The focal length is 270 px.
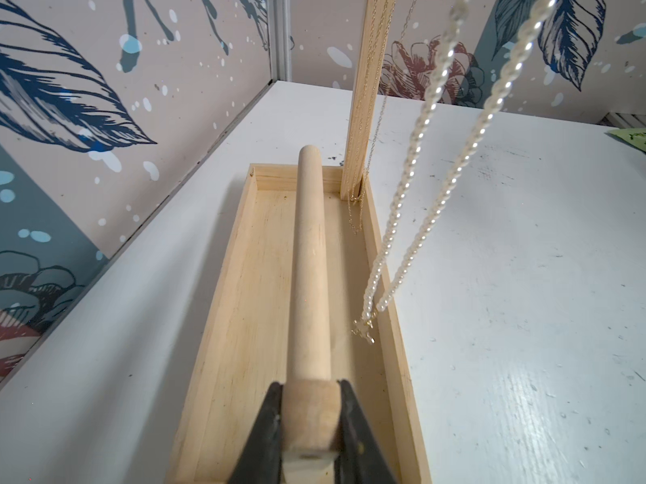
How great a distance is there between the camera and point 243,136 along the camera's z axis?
458 millimetres

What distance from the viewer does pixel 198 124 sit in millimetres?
428

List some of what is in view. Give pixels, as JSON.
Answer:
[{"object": "pearl necklace", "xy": [409, 161]}]

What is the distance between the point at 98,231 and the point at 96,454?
20.7 centimetres

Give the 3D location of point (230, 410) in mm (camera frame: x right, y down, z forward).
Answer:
(-69, 116, 199)

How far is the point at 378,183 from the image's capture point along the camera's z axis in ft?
1.305

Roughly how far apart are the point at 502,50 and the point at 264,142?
0.512 meters

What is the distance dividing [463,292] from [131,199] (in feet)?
1.295

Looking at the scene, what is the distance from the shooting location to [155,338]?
23.3cm

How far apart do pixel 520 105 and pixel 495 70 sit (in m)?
0.102

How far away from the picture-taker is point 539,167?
1.474ft

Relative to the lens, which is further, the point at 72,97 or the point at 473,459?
the point at 72,97

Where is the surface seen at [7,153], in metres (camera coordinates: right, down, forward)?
(-0.255, -0.067, 0.204)

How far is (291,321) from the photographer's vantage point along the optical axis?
95 millimetres

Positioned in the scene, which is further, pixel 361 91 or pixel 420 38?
pixel 420 38

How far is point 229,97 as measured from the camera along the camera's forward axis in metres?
0.502

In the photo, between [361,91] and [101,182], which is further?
[101,182]

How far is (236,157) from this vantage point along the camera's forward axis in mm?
415
